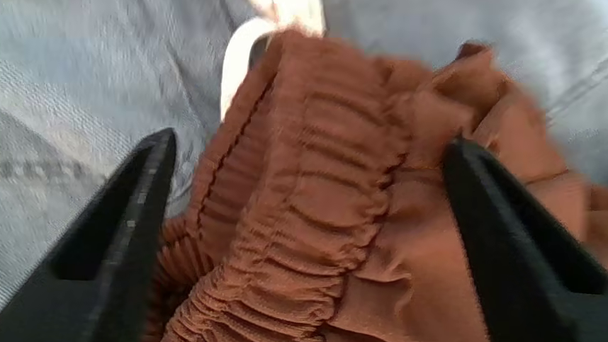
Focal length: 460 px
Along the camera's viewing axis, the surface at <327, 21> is 0.200 m out.
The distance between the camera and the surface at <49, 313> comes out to 0.067 m.
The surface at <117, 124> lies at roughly 0.178 m from the camera.
